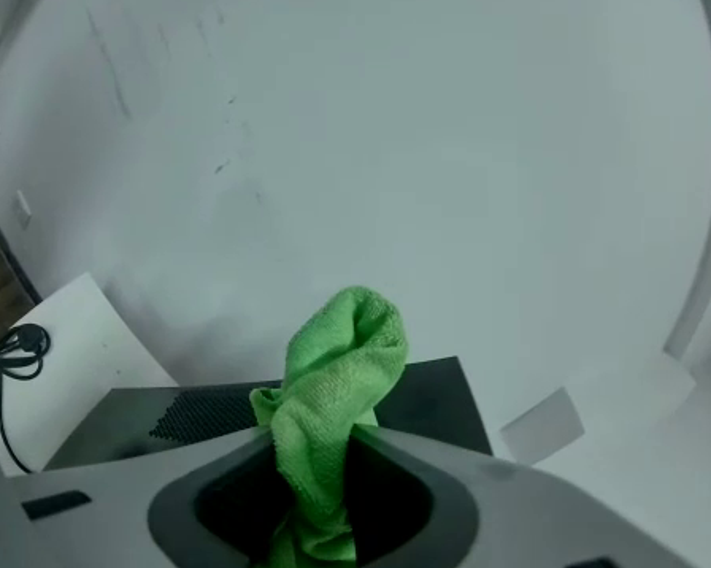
> Compute the depth of the black mini fridge at (441, 387) in camera coordinates.
0.151 m
> Does the camera see the green cloth at (338, 364) from a shorter distance than the spot at (278, 127)? Reply YES or NO.
YES
> So how far away from us is the spot at (100, 376) in this picture?
0.237 m
> The spot at (410, 213) — depth?
0.341 m
> Less than 0.063 m from the camera: is that where the spot at (338, 349) is? Reply YES or NO.
NO
